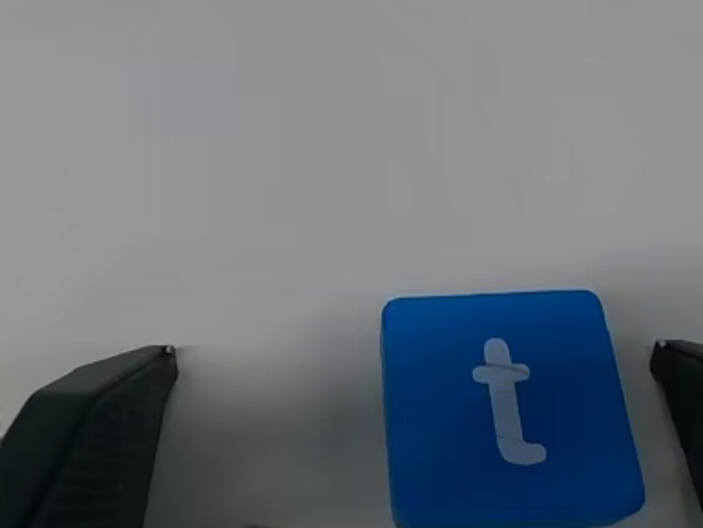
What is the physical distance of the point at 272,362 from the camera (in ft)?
0.342

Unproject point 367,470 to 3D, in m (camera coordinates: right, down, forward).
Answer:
(0.002, 0.028, 0.097)

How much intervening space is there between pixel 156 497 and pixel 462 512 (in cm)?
4.0

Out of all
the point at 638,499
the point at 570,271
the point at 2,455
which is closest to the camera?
the point at 2,455

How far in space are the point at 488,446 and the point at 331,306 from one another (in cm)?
3.3

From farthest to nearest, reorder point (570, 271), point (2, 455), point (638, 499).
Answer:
1. point (570, 271)
2. point (638, 499)
3. point (2, 455)

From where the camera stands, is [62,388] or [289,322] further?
[289,322]

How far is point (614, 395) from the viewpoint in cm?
9.3

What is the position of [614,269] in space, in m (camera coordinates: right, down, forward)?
(0.041, 0.001, 0.112)

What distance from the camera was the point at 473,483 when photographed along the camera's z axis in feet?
0.284

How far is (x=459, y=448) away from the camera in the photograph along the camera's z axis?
0.089 m

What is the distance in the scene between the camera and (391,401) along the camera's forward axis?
0.092 metres

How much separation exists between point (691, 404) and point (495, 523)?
2.8cm

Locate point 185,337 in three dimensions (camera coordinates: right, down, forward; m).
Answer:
(-0.025, 0.011, 0.106)

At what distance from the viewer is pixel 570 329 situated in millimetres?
98

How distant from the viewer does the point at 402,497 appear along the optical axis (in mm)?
85

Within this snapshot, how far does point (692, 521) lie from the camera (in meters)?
0.094

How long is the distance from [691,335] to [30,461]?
91 mm

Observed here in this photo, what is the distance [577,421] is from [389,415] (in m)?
0.024

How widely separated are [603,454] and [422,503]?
24mm

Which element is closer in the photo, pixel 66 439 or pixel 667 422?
pixel 66 439

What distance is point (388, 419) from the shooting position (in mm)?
90

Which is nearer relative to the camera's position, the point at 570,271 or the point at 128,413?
the point at 128,413
